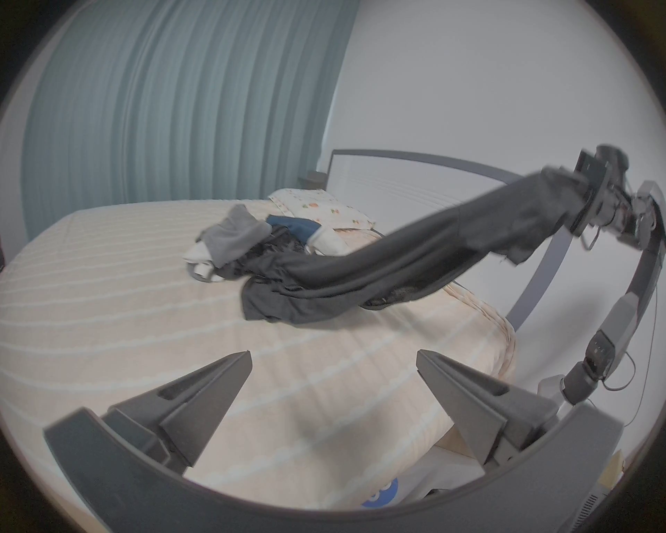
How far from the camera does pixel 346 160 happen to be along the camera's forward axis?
112.0 cm

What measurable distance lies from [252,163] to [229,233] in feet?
4.201

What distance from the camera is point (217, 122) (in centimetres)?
99.6

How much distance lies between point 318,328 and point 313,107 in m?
1.802

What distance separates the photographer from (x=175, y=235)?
52.1 cm

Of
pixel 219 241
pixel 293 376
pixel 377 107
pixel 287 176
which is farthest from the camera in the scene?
pixel 287 176

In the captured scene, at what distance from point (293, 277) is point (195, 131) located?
60.48 inches

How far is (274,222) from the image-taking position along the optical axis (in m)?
0.552

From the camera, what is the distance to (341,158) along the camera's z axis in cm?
116.8

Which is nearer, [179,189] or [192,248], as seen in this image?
[192,248]

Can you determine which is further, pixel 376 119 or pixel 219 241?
pixel 376 119

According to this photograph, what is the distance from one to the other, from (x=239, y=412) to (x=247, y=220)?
0.418 m

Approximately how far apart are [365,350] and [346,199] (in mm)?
1030

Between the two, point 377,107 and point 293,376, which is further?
point 377,107

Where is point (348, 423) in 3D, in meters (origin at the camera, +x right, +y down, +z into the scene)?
(0.022, 0.209, 0.191)

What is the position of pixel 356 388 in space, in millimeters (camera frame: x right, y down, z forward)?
(36, 186, 240)

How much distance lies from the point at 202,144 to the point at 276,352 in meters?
1.606

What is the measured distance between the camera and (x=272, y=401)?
0.200 metres

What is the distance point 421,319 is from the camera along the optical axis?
411mm

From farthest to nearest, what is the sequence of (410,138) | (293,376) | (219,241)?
(410,138) → (219,241) → (293,376)

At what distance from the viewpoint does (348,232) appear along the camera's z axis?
89.3 cm

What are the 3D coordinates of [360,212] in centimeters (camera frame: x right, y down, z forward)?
(16.4, -31.8, 103.1)

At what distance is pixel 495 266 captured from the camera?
0.459 m
